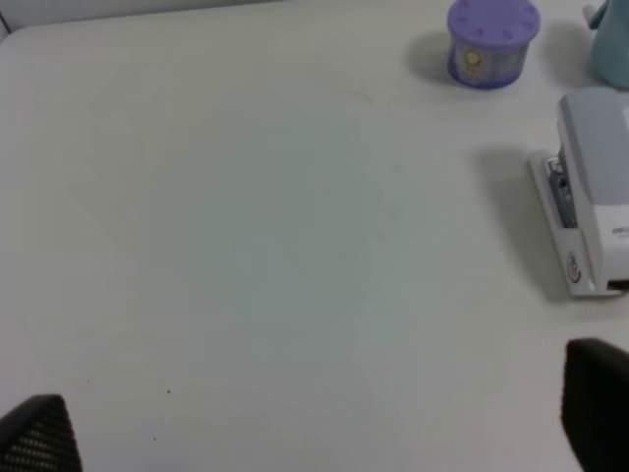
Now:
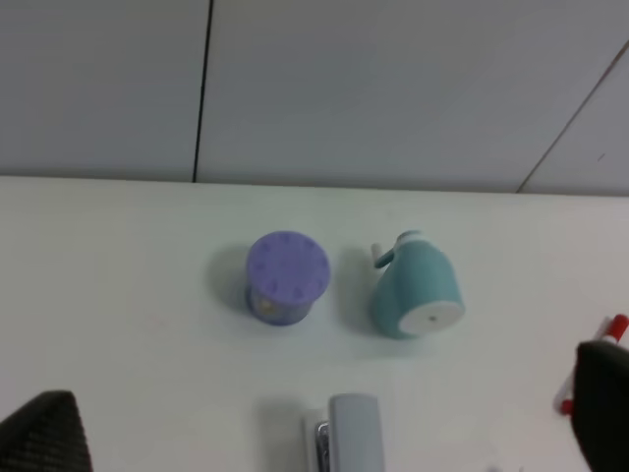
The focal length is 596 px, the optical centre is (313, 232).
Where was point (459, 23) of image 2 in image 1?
out of view
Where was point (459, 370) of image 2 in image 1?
out of view
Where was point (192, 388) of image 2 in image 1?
[408, 146]
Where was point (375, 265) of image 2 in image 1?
[590, 26]
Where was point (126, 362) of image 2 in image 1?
[342, 130]
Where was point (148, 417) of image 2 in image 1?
[370, 167]
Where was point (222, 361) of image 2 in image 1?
[434, 124]
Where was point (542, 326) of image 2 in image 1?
out of view
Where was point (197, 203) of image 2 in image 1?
[387, 7]
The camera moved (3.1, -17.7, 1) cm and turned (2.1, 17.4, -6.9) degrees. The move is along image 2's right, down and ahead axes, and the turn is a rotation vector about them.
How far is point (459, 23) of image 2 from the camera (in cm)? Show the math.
Match in image 1: out of view, so can't triangulate
Estimated depth: about 52.2 cm
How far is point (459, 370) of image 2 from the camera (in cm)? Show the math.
Match in image 1: out of view, so can't triangulate
Estimated depth: about 56.0 cm
